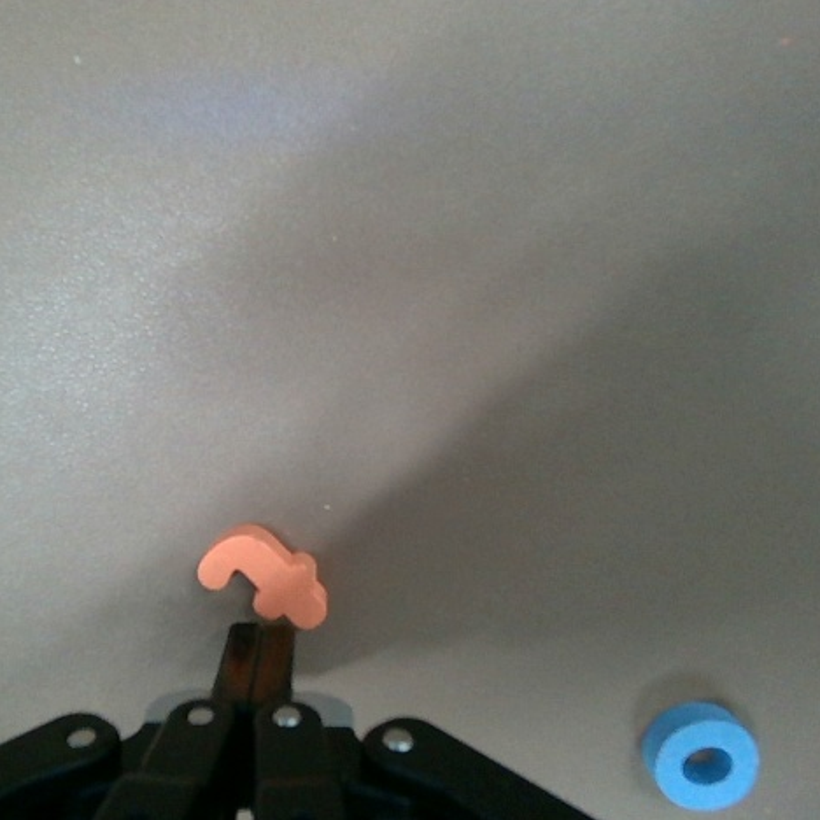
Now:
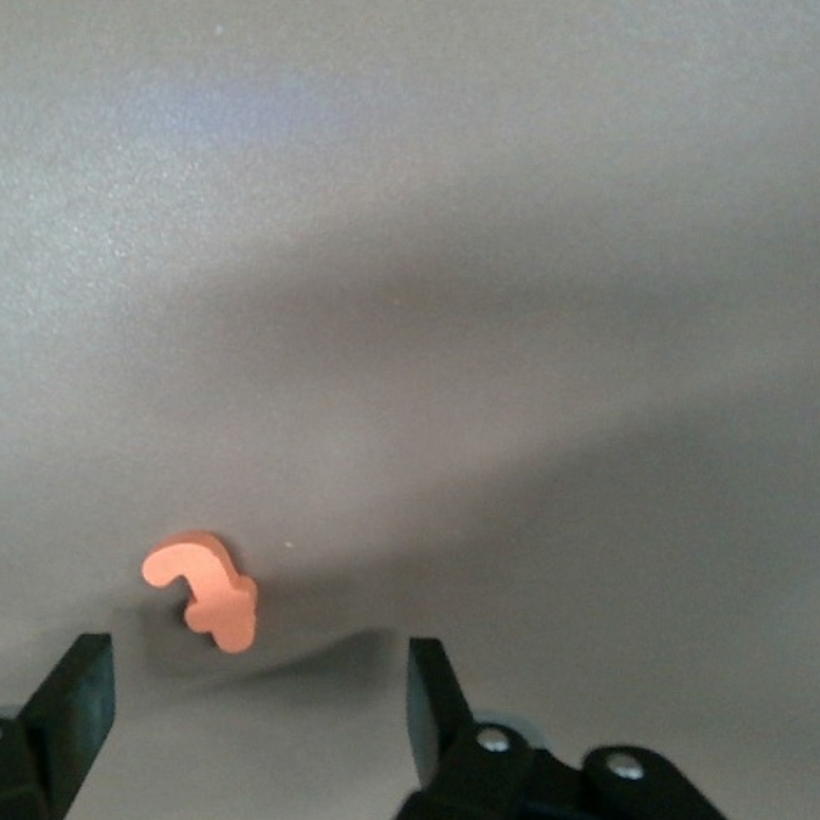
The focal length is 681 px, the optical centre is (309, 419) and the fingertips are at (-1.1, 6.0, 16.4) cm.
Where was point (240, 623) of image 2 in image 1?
[308, 597]
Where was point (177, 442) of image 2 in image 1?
[206, 435]
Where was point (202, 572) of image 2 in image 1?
[253, 560]
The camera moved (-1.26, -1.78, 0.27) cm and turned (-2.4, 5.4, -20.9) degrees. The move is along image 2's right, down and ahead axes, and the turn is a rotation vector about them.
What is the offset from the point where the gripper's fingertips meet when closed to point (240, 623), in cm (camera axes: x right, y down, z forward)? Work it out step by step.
Same point in image 1: (308, 597)
Lens distortion: small
With the camera's turn undone = (308, 597) rotated by (2.4, -5.4, 20.9) degrees = (187, 545)
Shift in y = 545 − 623 = -78 px
Pixels from centre = 545 − 419 = 126 px
Depth = (focal length × move down − pixels from centre × move ahead) / shift = (681 × (-1.78) − 126 × 0.27) / (-78) = (-1212.18 − 34.02) / (-78) = -1246.2 / (-78) = 16.0 cm
Right of the camera = (x − centre x) × depth / focal length = (240 − 309) × 16.0 / 681 = -1.6 cm
Down from the camera = (y − centre y) × depth / focal length = (623 − 419) × 16.0 / 681 = 4.8 cm
From the fingertips = (right, down, depth) − fingertips = (-1.6, 4.8, 16.0) − (-1.1, 6.0, 16.4) = (-0.5, -1.2, -0.4) cm
Is that point where the fingertips would close? maybe
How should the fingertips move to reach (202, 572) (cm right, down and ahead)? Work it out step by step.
Same point in image 1: (253, 560)
Lens distortion: small
With the camera's turn undone = (253, 560) rotated by (2.4, -5.4, 20.9) degrees = (148, 492)
Shift in y = 492 − 572 = -80 px
Pixels from centre = 492 − 419 = 73 px
Depth = (focal length × move down − pixels from centre × move ahead) / shift = (681 × (-1.78) − 73 × 0.27) / (-80) = (-1212.18 − 19.71) / (-80) = -1231.89 / (-80) = 15.4 cm
Right of the camera = (x − centre x) × depth / focal length = (202 − 309) × 15.4 / 681 = -2.4 cm
Down from the camera = (y − centre y) × depth / focal length = (572 − 419) × 15.4 / 681 = 3.5 cm
From the fingertips = (right, down, depth) − fingertips = (-2.4, 3.5, 15.4) − (-1.1, 6.0, 16.4) = (-1.3, -2.5, -1.0) cm
Is that point where the fingertips would close? no
